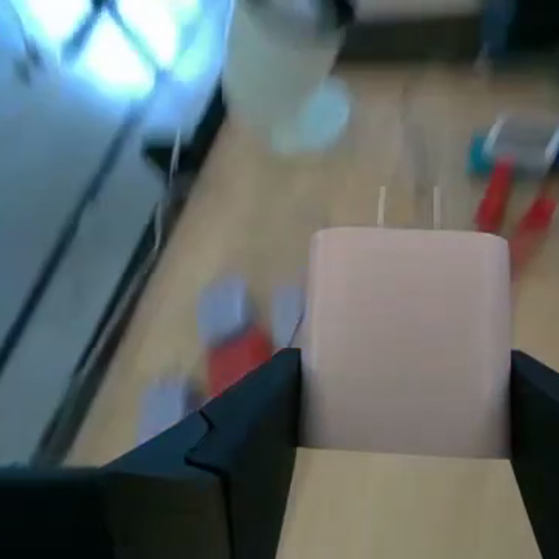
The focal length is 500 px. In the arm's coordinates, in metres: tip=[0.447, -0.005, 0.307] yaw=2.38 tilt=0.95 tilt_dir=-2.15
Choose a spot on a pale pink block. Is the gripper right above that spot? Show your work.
Pale pink block: pixel (402, 336)
Spot straight below the gripper: (397, 371)
Gap right in the image ≈ 0.004 m
Gap up in the image ≈ 0.002 m
Image right, in the arm's axes = (cos(yaw), sin(yaw)) = (cos(2.38), sin(2.38)) = (-0.724, 0.690)
Image up, in the arm's axes = (-sin(yaw), cos(yaw)) = (-0.690, -0.724)
Move = gap right · image right + gap up · image up = 0.004 · (-0.724, 0.690) + 0.002 · (-0.690, -0.724) = (-0.004, 0.001) m
New position = tip + move = (0.447, -0.005) + (-0.004, 0.001) = (0.443, -0.004) m
Distance to move = √((-0.004)² + 0.001²) = 0.004 m
Lined up (within 0.02 m)? 0.004 < 0.02, so yes
